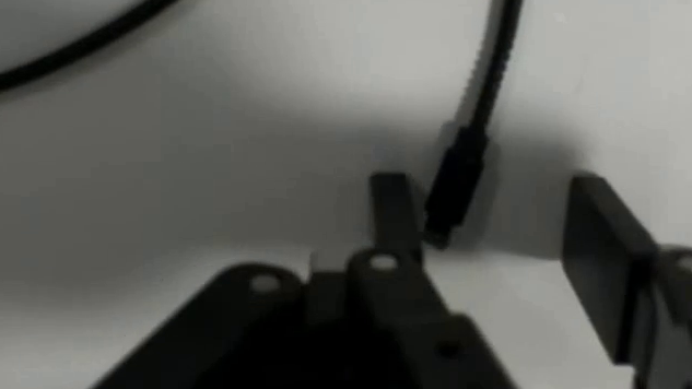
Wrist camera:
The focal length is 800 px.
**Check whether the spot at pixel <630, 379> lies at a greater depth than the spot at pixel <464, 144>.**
yes

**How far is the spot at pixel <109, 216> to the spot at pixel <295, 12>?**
2.3 inches

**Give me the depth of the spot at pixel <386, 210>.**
5.9 inches

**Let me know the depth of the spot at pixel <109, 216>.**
6.7 inches

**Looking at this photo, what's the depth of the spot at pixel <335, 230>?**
6.8 inches

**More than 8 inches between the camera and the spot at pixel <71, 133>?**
no

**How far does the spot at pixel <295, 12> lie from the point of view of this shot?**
6.0 inches

